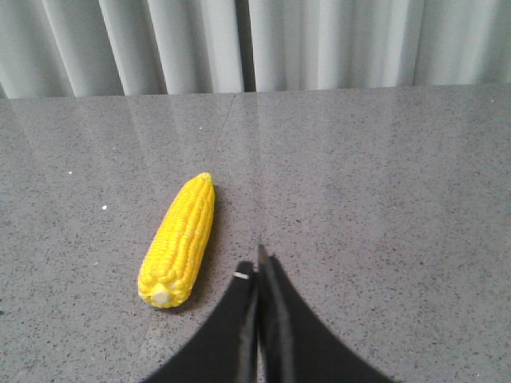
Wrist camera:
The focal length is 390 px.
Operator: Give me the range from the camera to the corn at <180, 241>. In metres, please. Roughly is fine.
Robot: 0.34 m
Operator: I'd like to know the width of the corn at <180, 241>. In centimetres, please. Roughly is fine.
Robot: 5 cm
